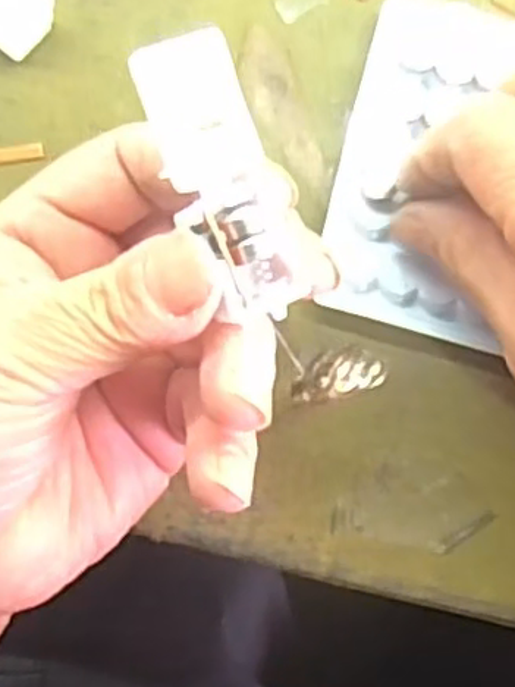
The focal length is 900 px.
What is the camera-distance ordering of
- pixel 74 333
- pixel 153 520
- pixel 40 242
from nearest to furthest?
pixel 74 333 < pixel 40 242 < pixel 153 520

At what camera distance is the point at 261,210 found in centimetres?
18.3

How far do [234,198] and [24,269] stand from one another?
5.1 centimetres

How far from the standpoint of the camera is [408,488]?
25.1cm

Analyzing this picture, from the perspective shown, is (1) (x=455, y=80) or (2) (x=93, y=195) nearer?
(2) (x=93, y=195)

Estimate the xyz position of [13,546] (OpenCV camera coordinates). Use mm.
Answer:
(-55, 46, 199)

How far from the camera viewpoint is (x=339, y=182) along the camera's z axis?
0.832 feet

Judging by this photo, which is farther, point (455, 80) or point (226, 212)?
point (455, 80)

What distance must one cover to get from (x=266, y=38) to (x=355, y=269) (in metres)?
0.07

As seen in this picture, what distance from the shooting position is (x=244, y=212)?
7.14 inches

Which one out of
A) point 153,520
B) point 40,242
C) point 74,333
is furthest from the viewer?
point 153,520

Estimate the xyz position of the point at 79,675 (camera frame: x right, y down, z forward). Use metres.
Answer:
(-0.066, 0.123, 0.330)

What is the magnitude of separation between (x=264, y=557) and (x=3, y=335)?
0.339 ft

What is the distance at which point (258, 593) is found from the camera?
379mm

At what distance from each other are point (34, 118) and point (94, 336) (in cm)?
10.4

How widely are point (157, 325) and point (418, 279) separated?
0.345 ft

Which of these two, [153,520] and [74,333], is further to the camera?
[153,520]

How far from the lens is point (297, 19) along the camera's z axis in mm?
265

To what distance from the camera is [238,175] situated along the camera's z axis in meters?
0.18

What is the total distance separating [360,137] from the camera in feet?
0.84

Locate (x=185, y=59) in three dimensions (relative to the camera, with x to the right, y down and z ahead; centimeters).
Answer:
(-1.4, -5.5, 17.3)

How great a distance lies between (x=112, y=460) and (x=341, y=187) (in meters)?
0.10

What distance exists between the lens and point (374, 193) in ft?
0.84
